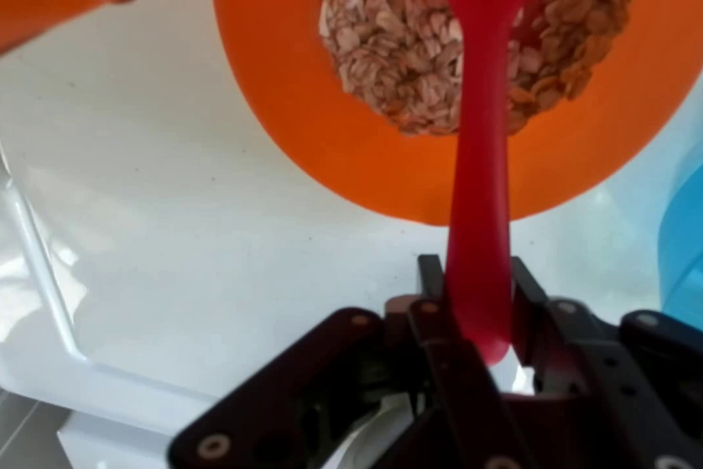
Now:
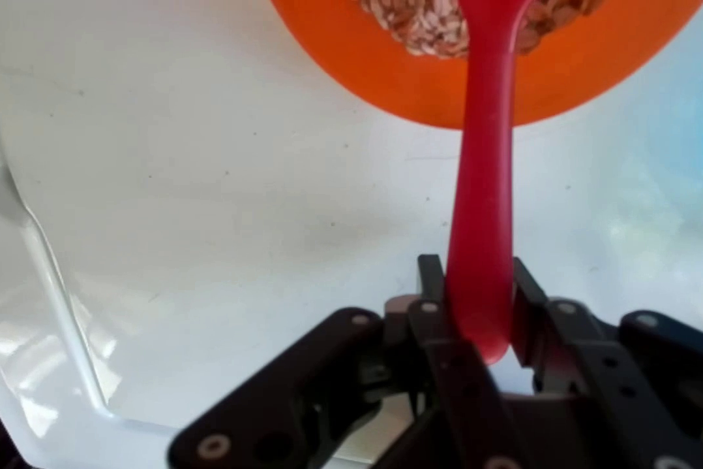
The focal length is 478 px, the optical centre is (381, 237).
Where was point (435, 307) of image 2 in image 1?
on the gripper
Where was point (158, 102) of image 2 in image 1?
[151, 107]
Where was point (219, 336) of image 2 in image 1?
[194, 312]
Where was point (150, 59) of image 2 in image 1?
[147, 68]
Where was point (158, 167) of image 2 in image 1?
[146, 163]
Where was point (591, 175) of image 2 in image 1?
[557, 238]
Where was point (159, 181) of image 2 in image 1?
[146, 176]
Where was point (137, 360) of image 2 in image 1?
[113, 320]
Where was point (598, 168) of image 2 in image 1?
[565, 234]
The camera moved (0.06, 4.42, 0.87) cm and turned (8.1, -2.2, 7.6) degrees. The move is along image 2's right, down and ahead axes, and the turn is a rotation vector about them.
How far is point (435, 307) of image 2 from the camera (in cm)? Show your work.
Same point in image 1: it moves with the camera, so can't triangulate
Estimated depth ≈ 12.7 cm
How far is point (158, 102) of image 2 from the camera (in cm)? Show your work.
Same point in image 1: (151, 107)
Lens distortion: small
With the camera's turn undone = (151, 107) rotated by (-8.1, 2.2, -7.6) degrees = (168, 208)
Parallax in y = 208 − 102 = 106 px
Pixels from centre = 208 − 237 = -29 px
Depth = (focal length × move down − pixels from centre × move ahead) ÷ parallax = (478 × 4.42 − (-29) × 0.87) ÷ 106 = (2112.76 − (-25.23)) ÷ 106 = 2137.99 ÷ 106 = 20.2 cm
